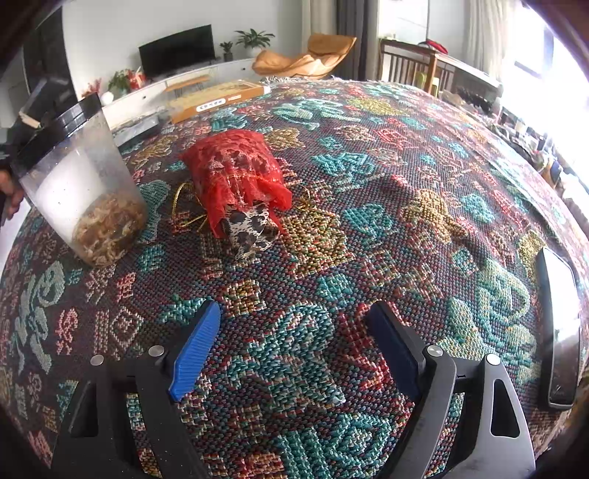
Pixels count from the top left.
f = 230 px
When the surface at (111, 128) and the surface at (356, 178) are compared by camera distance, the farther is the surface at (111, 128).
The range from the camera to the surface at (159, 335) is 114 millimetres.
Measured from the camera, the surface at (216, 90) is 378 millimetres away.
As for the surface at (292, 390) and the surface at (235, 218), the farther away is the surface at (235, 218).
